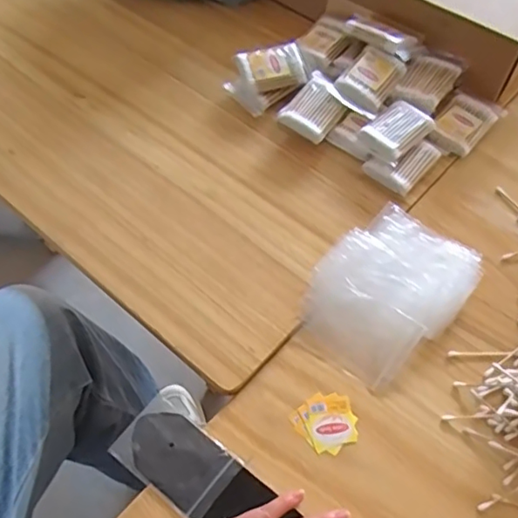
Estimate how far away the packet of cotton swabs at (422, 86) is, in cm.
67.9
